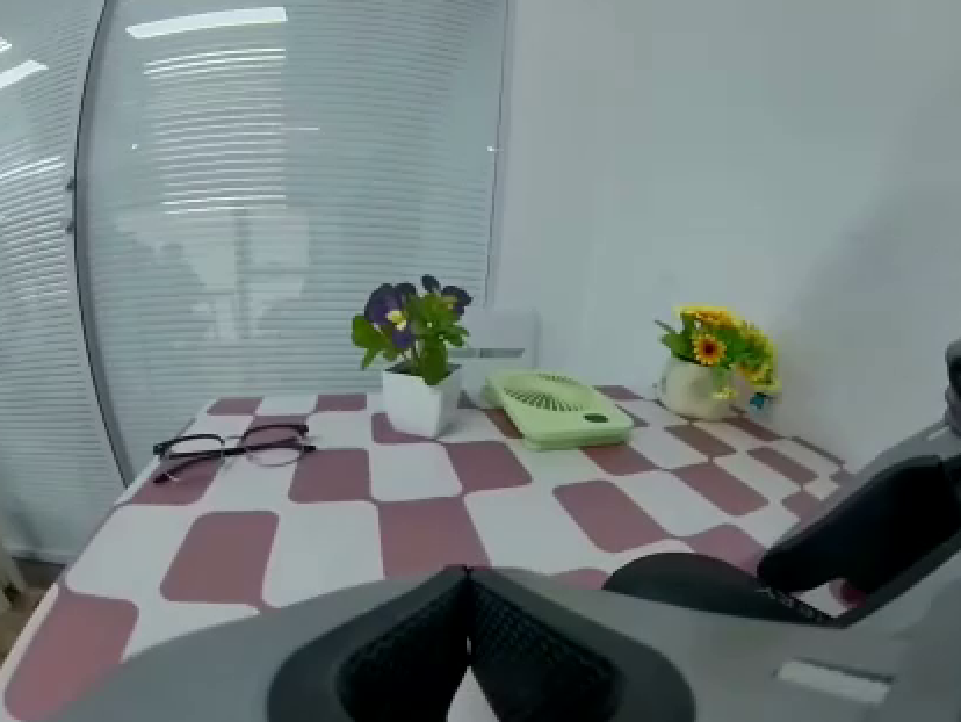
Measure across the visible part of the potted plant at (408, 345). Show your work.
Physical size ≈ 13.8 cm
Endpoints: (402, 429), (413, 286)
Size in pixels = √((413 − 402)² + (429 − 286)²) = 143 px
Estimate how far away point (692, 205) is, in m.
0.534
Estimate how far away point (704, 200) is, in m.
0.509
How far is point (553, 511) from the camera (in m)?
0.247
